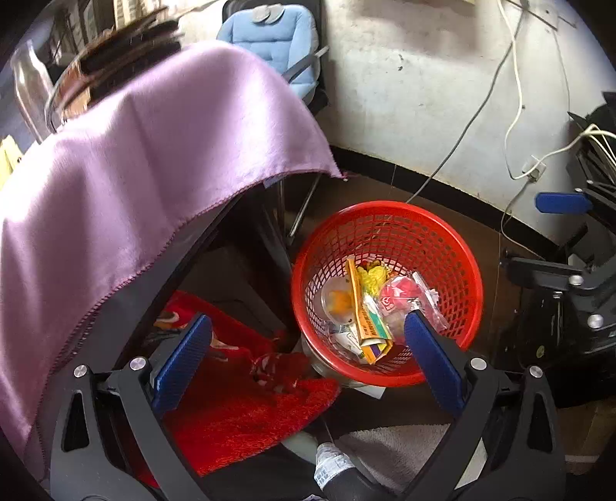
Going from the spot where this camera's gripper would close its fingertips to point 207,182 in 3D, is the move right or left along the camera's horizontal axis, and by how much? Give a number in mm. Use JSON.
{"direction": "left", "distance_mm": 63}

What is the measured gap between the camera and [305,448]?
0.670ft

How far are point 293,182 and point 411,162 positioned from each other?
55.4 centimetres

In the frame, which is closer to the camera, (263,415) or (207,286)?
(263,415)

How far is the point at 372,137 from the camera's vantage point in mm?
911

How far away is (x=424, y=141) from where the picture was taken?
791mm

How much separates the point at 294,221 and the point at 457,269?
2.597 feet

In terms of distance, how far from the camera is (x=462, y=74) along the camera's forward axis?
1.605 ft

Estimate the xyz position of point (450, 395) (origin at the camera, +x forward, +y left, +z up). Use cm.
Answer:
(5.8, -4.8, -5.1)

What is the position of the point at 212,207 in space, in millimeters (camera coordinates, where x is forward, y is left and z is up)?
(141, 61, 25)

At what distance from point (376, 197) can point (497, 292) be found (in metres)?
0.692

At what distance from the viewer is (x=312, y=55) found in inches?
21.50

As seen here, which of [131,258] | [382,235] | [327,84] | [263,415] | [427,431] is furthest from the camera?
[327,84]

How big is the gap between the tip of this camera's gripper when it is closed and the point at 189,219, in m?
0.091

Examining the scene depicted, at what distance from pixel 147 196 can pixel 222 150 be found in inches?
2.11

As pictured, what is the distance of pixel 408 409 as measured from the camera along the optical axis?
0.578m

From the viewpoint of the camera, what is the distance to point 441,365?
2.75 inches

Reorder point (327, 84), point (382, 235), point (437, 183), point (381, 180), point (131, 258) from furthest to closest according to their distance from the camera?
point (381, 180)
point (437, 183)
point (327, 84)
point (382, 235)
point (131, 258)

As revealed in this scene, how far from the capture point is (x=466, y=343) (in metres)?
0.180

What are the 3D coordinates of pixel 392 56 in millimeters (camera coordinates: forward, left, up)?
(577, -283, 643)

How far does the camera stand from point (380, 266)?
0.319 meters

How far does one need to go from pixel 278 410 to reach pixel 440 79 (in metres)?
0.957

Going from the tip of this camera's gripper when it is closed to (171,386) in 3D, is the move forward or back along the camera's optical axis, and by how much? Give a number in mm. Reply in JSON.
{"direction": "back", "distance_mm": 68}

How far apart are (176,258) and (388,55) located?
2.835 feet

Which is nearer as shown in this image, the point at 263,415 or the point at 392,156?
the point at 263,415

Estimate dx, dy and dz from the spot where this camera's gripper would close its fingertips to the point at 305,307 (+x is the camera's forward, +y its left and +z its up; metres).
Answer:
(0.096, 0.003, -0.025)

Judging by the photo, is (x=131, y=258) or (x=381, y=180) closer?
(x=131, y=258)
